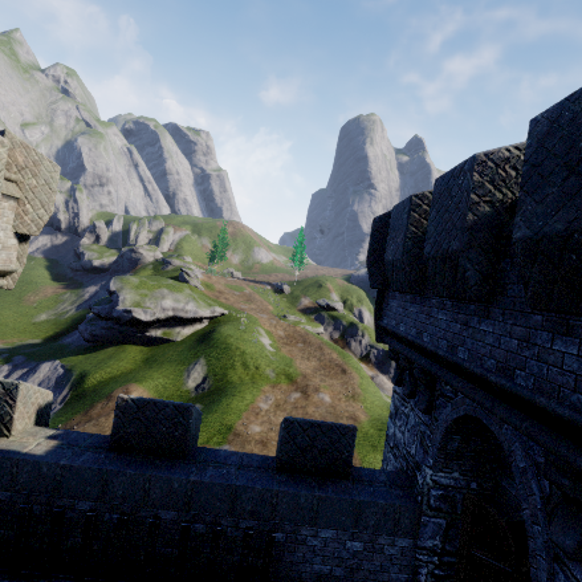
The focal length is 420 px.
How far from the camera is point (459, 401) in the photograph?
6.55m

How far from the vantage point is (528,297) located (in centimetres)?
387

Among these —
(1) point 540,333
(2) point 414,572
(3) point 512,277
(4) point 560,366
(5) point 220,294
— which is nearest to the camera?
(4) point 560,366

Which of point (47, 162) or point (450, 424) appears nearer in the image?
point (450, 424)

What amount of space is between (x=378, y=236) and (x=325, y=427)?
499 centimetres

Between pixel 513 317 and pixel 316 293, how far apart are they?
68.0 meters

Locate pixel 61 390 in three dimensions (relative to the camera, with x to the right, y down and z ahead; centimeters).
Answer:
(-2198, 950, 4270)

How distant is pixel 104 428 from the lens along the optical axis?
35115 millimetres

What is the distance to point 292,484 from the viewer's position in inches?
294

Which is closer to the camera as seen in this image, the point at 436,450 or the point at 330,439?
the point at 436,450

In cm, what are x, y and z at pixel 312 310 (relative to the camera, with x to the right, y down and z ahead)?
(350, 307, 6723)

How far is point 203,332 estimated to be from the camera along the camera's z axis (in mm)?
49603

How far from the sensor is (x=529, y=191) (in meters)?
3.69

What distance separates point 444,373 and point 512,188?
293 centimetres

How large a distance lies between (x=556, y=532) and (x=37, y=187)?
38.1 feet

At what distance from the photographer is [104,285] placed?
70768mm

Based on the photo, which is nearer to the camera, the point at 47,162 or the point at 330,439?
the point at 330,439

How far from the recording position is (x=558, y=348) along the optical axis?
378 cm

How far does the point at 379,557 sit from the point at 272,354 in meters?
38.5

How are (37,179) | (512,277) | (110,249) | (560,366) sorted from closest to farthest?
(560,366)
(512,277)
(37,179)
(110,249)

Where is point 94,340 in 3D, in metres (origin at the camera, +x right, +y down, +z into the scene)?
(-22.48, 5.56, 50.58)

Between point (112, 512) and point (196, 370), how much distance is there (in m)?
35.9

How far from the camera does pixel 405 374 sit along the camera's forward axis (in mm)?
9635
